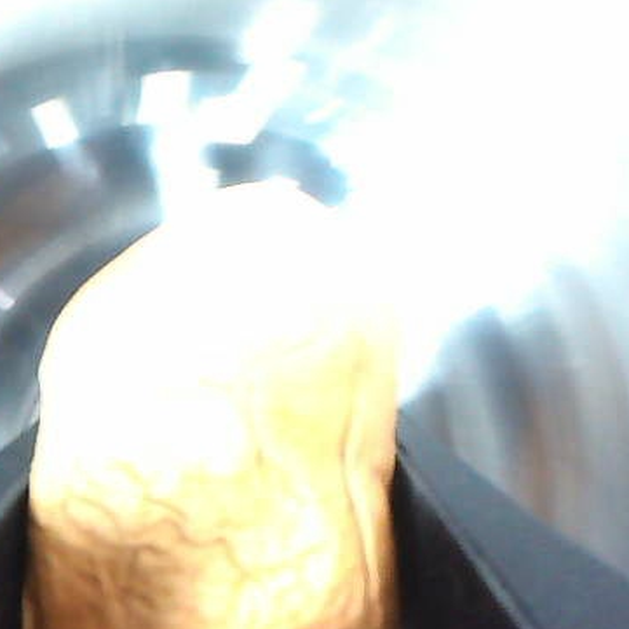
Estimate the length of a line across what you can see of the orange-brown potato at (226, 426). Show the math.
Real span ≈ 4.2 cm
Opposite edges: (40, 426), (392, 426)
Span in pixels = 392 - 40 = 352 px
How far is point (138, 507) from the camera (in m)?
0.08
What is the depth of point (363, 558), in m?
0.09
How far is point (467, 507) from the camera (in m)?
0.09
